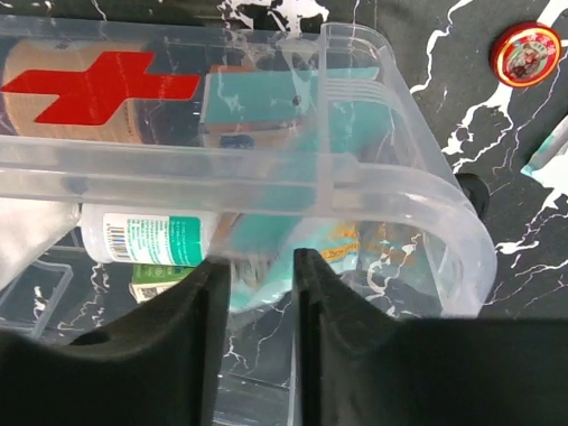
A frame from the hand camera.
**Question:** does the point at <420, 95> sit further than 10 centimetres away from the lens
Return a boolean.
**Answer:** true

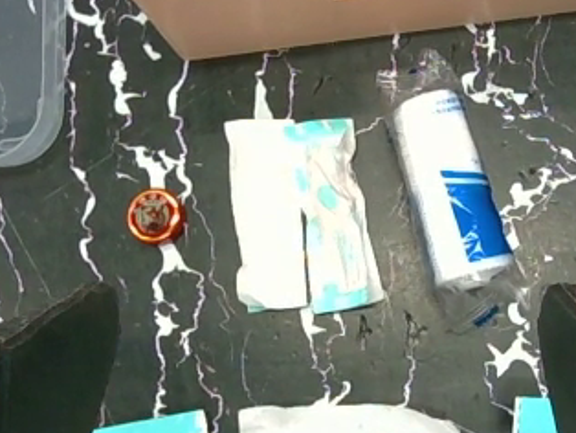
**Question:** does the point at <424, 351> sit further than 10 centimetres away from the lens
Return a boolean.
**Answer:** true

